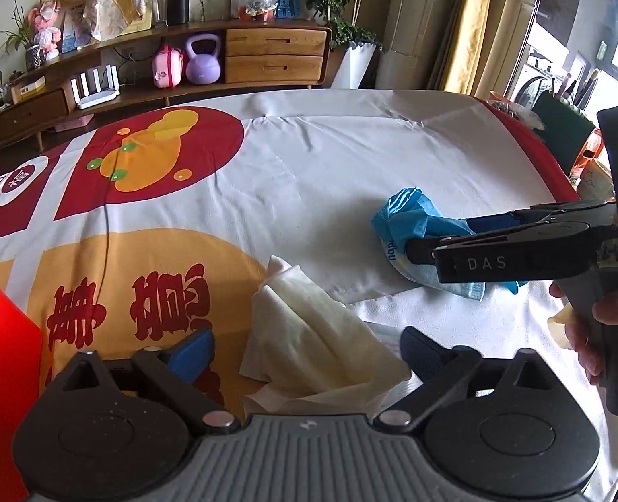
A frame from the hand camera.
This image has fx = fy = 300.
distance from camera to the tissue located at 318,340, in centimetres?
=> 14.3 cm
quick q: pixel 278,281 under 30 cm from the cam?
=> yep
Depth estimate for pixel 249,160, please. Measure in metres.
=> 0.299 m
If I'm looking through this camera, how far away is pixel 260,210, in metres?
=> 0.251 m
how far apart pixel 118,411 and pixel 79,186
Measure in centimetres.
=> 30.3 cm
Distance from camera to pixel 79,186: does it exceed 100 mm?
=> yep
